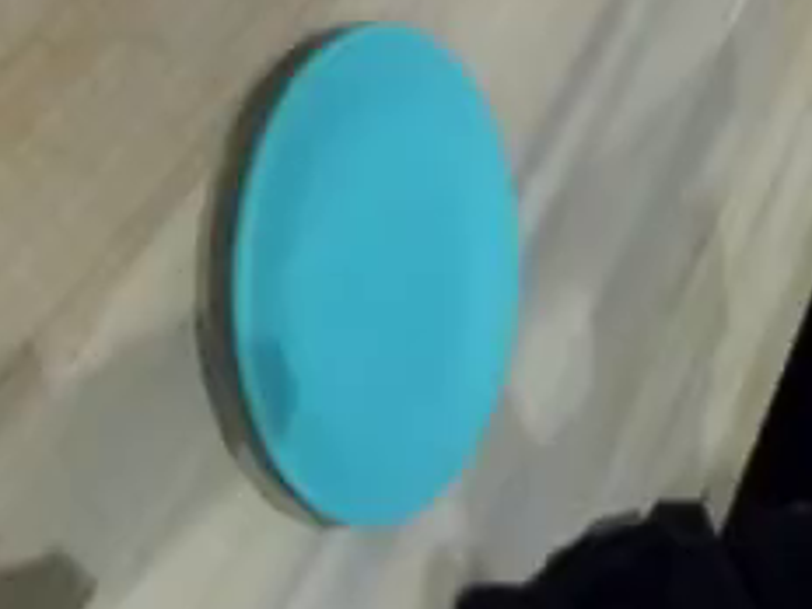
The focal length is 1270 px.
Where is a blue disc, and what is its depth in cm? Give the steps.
Pixel: (376, 236)
Endpoints: (376, 26), (376, 523)
Apparent span = 523 - 26 = 497 px
Physical span ~ 11.3 cm
Depth = focal length * physical span / apparent span = 1270 * 11.3 / 497 = 28.9 cm
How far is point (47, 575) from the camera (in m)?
0.226
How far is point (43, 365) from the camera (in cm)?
22.0
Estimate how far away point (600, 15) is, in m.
0.386
